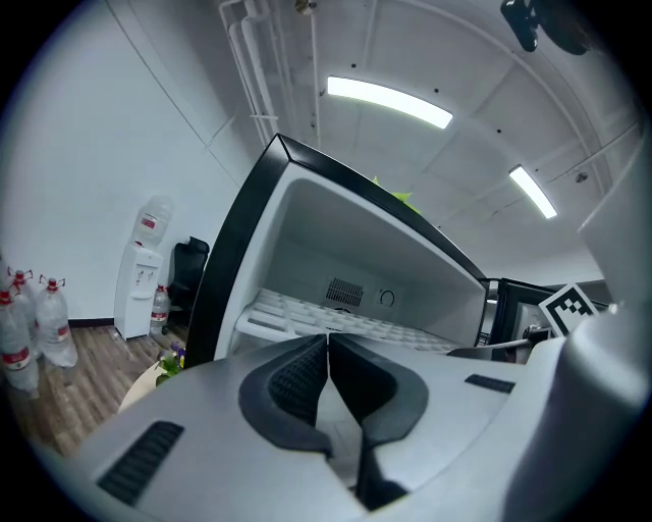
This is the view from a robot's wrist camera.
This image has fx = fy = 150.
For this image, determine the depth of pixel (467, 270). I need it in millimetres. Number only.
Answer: 183
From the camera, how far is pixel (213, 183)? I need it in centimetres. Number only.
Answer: 166
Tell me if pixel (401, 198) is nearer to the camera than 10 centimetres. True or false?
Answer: False
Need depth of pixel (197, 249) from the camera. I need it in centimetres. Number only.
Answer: 164
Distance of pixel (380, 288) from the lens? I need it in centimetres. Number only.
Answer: 37
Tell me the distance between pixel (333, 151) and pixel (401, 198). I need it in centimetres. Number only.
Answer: 338
